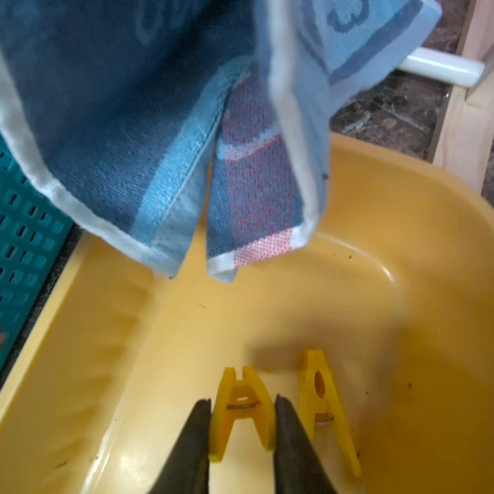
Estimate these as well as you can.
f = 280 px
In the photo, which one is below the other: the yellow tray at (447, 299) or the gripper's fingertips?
The gripper's fingertips appear below the yellow tray at (447, 299) in the photo.

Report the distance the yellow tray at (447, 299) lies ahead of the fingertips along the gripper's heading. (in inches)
Close to 1.5 inches.

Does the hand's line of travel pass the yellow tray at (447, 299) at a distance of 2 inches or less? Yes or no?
No

